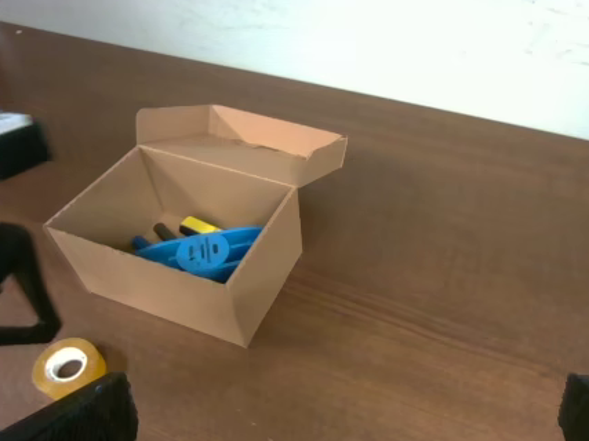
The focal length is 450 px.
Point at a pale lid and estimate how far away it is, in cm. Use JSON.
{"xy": [280, 150], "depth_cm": 57.7}
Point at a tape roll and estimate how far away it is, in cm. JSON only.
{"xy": [72, 349], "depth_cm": 41.2}
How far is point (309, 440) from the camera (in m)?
0.378
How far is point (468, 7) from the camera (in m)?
0.615
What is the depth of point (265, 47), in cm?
76.8
